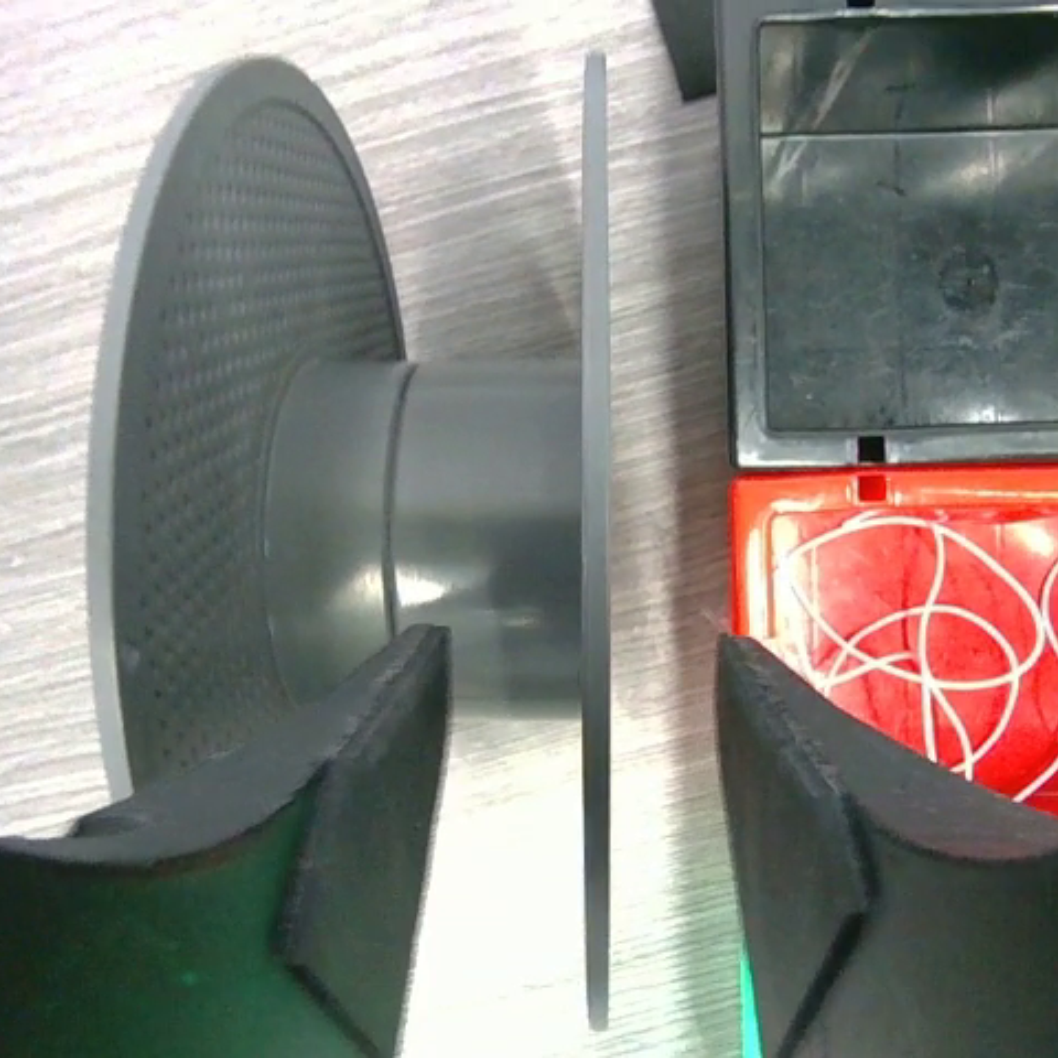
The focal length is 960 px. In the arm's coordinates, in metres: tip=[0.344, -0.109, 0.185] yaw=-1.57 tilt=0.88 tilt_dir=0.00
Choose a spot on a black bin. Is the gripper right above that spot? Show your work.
Black bin: at (1003, 221)
Where the gripper would land: (590, 592)
Offset right in the picture: about 0.135 m
Offset up in the picture: about 0.121 m
Picture right, in the arm's axes = (cos(yaw), sin(yaw)) = (cos(-1.57), sin(-1.57)) = (0.001, -1.000)
Picture up, in the arm's axes = (-sin(yaw), cos(yaw)) = (1.000, 0.001)
Move = offset right * picture right + offset up * picture up = 0.135 * (0.001, -1.000) + 0.121 * (1.000, 0.001) = (0.121, -0.135) m
New position = tip + move = (0.344, -0.109) + (0.121, -0.135) = (0.465, -0.244) m
Distance to move = sqrt(0.121^2 + (-0.135)^2) = 0.181 m
Lined up (within 0.02 m)? 0.181 >= 0.02, so no
